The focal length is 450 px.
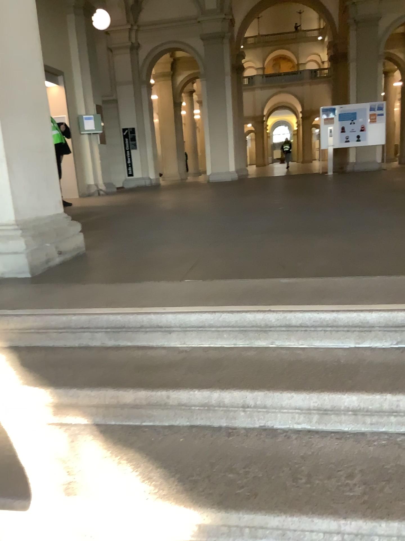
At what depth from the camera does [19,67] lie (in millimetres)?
2459

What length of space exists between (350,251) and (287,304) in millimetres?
966

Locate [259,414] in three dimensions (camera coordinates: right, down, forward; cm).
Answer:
(18, 46, 138)

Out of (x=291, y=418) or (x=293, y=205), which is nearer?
(x=291, y=418)

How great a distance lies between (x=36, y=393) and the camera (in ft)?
5.08

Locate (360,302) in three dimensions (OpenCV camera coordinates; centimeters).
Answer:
(57, 13, 161)

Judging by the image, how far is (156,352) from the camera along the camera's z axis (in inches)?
65.6

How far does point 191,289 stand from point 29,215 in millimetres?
1177

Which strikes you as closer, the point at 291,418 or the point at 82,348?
the point at 291,418

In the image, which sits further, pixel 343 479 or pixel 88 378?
pixel 88 378

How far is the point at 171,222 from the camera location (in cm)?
409

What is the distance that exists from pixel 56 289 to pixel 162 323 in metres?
0.64

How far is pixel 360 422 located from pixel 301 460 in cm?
21

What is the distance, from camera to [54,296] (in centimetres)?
196

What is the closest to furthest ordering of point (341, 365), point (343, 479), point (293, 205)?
1. point (343, 479)
2. point (341, 365)
3. point (293, 205)

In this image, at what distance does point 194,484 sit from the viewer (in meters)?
1.19

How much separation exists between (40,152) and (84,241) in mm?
920

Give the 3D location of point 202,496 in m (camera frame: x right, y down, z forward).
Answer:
(0.00, 0.59, 1.15)

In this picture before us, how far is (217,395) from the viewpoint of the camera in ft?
4.48

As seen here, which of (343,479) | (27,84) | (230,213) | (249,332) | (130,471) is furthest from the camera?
(230,213)

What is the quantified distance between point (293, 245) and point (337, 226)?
779mm

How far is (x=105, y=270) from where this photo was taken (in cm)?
241

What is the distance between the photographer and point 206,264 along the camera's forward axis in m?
2.35
